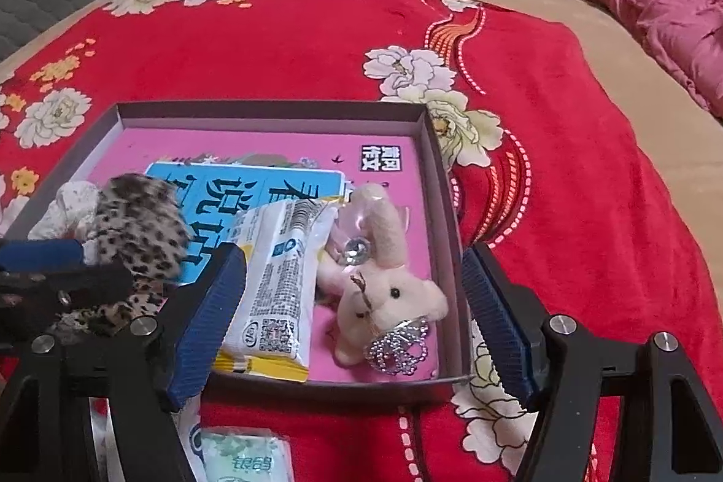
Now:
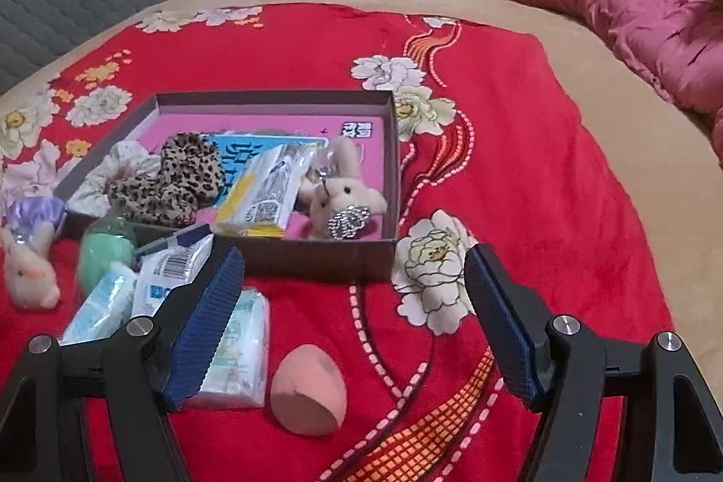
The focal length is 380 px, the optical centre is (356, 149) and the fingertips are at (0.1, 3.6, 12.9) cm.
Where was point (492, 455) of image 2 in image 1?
out of view
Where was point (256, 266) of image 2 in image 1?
[269, 396]
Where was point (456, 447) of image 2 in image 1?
out of view
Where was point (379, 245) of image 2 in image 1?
[444, 382]
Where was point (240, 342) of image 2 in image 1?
out of view
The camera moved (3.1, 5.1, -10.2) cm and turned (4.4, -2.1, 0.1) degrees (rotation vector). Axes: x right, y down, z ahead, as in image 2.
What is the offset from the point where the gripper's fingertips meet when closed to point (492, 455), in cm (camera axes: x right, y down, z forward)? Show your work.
Match in image 1: out of view, so can't triangulate
Estimated depth ≈ 13.7 cm
Right of the camera ≈ 6.9 cm
Down from the camera ≈ 15.6 cm
Offset = (right, down, depth) - fingertips = (6.9, 15.6, 13.7) - (0.1, 3.6, 12.9) = (6.8, 12.0, 0.8) cm
Between the fingers? no
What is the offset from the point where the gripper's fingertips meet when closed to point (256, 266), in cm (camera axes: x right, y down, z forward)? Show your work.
Match in image 1: (269, 396)
Lens distortion: too large to triangulate
Estimated depth ≈ 24.5 cm
Right of the camera ≈ -6.8 cm
Down from the camera ≈ 8.0 cm
Offset = (right, down, depth) - fingertips = (-6.8, 8.0, 24.5) - (0.1, 3.6, 12.9) = (-6.9, 4.4, 11.6) cm
Between the fingers? no
